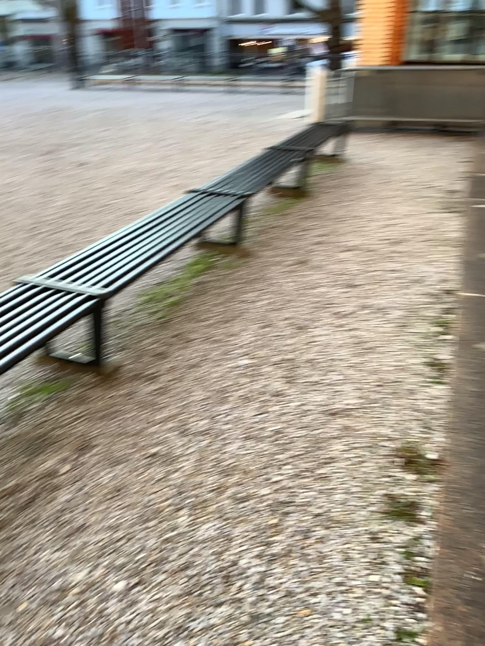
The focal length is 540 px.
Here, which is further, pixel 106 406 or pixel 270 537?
pixel 106 406

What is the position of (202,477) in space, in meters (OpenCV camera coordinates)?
(-0.16, 0.65, 2.15)

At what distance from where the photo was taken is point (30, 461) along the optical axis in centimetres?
224

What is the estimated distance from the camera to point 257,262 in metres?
4.24

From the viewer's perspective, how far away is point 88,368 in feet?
9.48

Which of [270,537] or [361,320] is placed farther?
[361,320]

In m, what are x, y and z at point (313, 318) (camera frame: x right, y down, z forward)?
(0.45, 0.01, 3.38)

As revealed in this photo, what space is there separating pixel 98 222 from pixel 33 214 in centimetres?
65

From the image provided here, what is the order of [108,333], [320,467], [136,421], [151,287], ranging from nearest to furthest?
[320,467]
[136,421]
[108,333]
[151,287]

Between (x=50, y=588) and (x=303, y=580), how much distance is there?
0.81m

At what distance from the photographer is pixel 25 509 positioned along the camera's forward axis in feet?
6.61

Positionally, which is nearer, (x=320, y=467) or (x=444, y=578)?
(x=444, y=578)

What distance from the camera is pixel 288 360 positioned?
9.63ft

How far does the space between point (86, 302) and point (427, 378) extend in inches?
69.7

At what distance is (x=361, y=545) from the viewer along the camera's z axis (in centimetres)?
187

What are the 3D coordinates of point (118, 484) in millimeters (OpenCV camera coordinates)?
(-486, 667, 2117)

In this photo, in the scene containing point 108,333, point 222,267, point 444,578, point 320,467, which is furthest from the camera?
point 222,267

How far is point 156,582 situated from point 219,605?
0.22m

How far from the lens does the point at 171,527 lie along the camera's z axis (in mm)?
1923

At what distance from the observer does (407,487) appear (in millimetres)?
2107

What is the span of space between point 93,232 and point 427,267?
9.26 ft

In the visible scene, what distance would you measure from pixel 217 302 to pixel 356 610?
88.5 inches

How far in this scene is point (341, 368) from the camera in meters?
2.87
